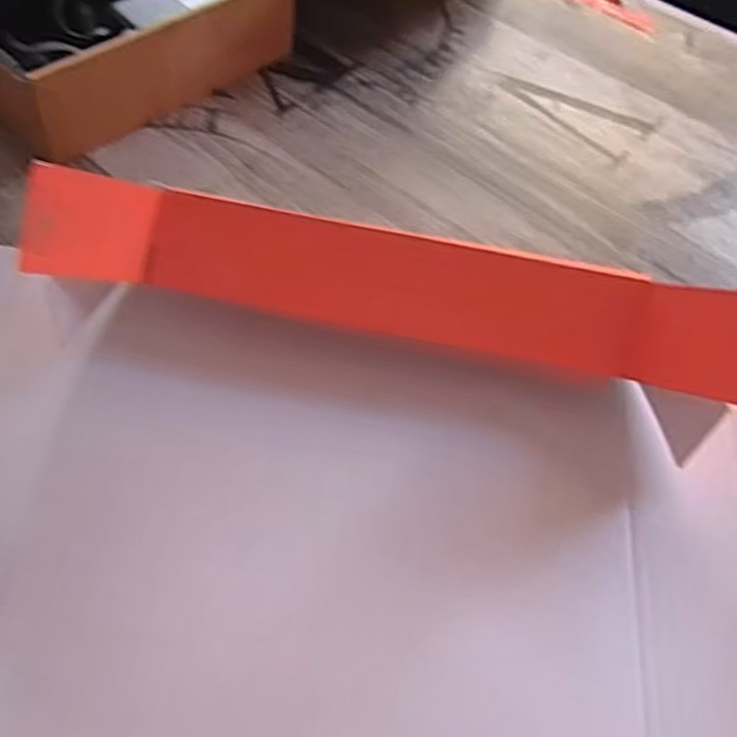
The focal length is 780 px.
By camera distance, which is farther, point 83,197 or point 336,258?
point 336,258

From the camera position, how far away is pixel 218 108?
657mm

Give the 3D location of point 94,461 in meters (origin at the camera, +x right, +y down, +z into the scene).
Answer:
(-0.166, 0.054, 0.450)

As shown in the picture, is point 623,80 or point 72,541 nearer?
point 72,541

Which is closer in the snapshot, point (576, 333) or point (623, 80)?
point (576, 333)

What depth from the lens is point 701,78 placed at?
2.434 ft

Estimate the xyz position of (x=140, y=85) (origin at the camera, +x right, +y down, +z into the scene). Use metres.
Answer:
(-0.191, -0.235, 0.607)

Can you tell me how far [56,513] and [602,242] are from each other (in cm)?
43.7

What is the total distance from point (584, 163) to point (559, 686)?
0.414 metres

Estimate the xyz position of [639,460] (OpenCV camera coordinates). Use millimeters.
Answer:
(160, 53, 499)

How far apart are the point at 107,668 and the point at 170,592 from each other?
0.050 metres

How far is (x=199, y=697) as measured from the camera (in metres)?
0.424

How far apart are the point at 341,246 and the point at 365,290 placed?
0.037m

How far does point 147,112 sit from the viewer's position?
0.629m

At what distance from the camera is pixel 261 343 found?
55.0 cm

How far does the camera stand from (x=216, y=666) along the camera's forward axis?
17.01 inches

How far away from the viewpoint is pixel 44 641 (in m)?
0.404

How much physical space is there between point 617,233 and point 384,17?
12.65 inches

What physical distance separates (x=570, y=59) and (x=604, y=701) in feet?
1.842

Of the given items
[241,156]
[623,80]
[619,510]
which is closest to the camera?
[619,510]

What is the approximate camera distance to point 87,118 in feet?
1.920

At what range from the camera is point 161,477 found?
46.7 centimetres

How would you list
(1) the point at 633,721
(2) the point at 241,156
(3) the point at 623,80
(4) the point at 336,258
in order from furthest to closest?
(3) the point at 623,80
(2) the point at 241,156
(4) the point at 336,258
(1) the point at 633,721
